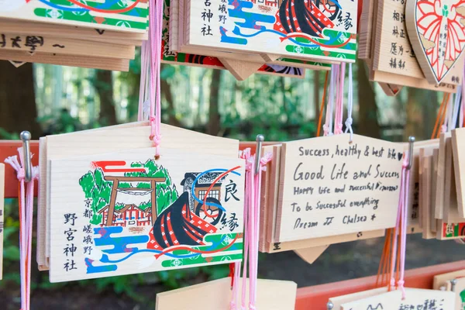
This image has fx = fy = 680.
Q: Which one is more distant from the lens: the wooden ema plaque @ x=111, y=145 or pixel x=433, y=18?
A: pixel x=433, y=18
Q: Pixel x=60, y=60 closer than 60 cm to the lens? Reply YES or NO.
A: YES
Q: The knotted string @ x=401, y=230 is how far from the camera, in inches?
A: 23.8 in
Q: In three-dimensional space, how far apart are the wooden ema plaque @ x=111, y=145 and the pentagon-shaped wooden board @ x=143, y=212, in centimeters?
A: 5.1 cm
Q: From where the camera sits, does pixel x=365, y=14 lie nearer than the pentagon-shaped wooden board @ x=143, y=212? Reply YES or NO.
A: NO
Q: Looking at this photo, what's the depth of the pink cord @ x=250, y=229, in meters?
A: 0.526 m
